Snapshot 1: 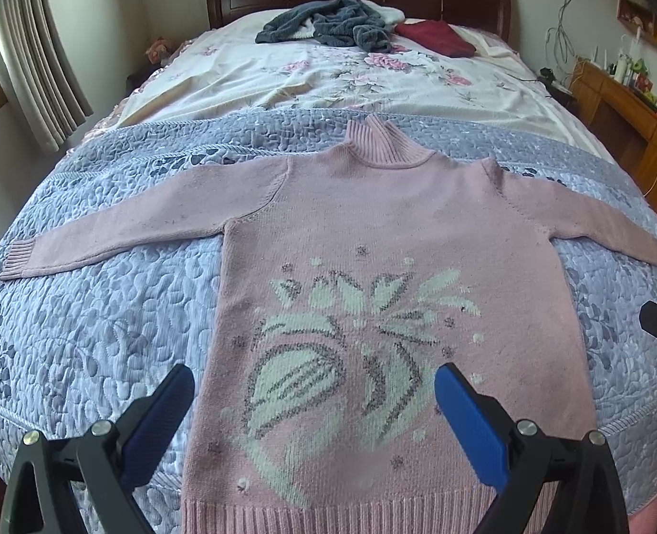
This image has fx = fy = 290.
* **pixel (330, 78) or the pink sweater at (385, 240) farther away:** pixel (330, 78)
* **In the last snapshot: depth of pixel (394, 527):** 16.3 cm
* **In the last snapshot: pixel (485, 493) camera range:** 17.6 cm
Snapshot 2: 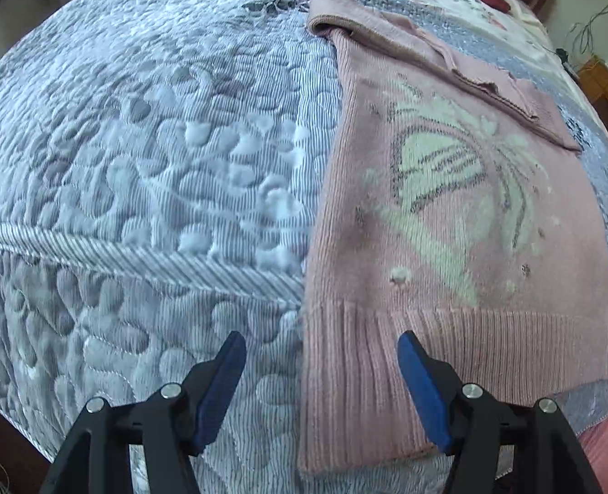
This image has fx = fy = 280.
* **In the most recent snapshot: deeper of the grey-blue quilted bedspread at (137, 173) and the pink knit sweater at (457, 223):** the pink knit sweater
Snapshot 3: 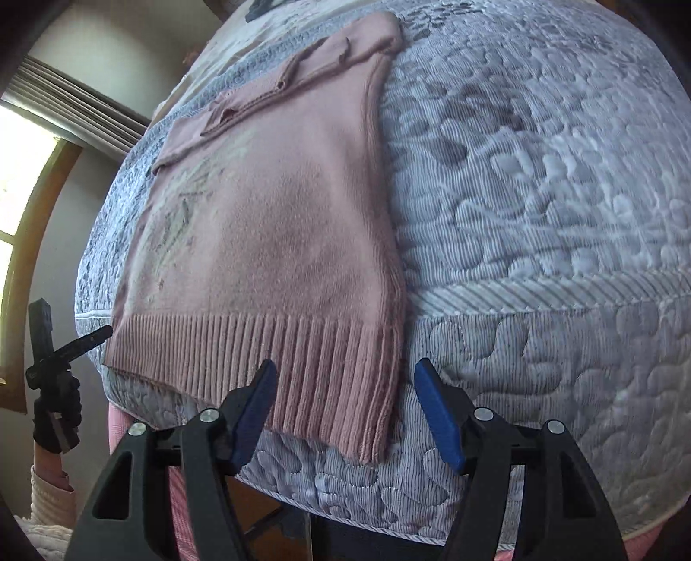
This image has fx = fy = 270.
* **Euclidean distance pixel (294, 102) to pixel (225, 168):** 11.1 cm
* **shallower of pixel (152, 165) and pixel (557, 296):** pixel (557, 296)
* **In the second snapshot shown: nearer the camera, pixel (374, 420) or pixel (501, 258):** pixel (374, 420)
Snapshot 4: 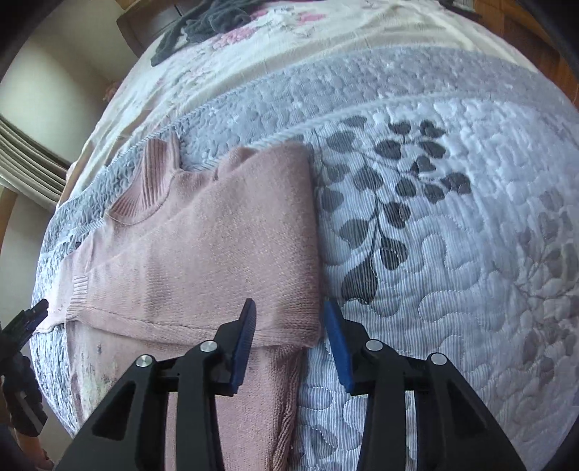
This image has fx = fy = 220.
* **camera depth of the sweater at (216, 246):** 17.7 cm
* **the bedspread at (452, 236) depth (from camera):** 11.6 cm
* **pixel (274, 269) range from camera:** 14.7 cm
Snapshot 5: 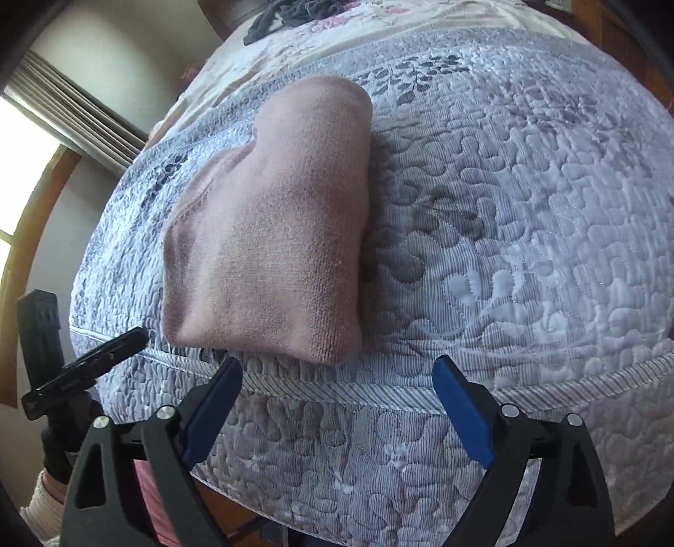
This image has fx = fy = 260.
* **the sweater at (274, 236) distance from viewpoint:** 16.4 cm
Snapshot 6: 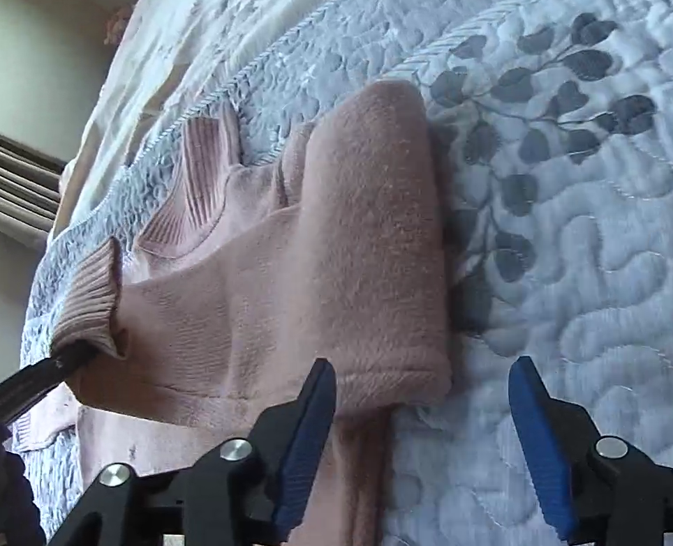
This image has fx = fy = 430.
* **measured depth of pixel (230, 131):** 40.4 cm
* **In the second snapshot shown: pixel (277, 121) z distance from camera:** 17.8 cm
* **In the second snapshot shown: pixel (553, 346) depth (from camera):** 15.9 cm
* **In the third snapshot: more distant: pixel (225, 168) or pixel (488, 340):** pixel (225, 168)
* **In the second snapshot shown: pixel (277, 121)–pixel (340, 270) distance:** 11.3 cm
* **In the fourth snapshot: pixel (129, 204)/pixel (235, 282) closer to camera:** pixel (235, 282)
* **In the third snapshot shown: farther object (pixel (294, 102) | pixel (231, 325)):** pixel (294, 102)
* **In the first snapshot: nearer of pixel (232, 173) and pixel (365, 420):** pixel (365, 420)
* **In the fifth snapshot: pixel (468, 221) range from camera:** 17.3 cm
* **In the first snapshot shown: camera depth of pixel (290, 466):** 18.9 cm
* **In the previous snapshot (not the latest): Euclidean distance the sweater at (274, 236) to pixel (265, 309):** 5.1 cm
